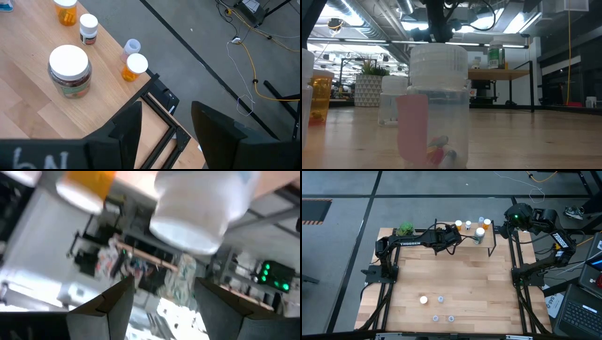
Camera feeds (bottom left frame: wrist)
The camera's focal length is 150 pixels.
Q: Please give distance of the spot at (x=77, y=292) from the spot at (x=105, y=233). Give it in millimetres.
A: 1414 millimetres
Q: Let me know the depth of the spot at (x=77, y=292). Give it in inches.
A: 122.3 inches
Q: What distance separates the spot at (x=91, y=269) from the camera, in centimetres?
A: 271.2 centimetres
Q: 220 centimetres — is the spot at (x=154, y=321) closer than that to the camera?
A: nope
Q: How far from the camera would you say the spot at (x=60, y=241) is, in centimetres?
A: 306.9 centimetres
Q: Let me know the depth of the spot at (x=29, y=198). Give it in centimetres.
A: 257.9 centimetres
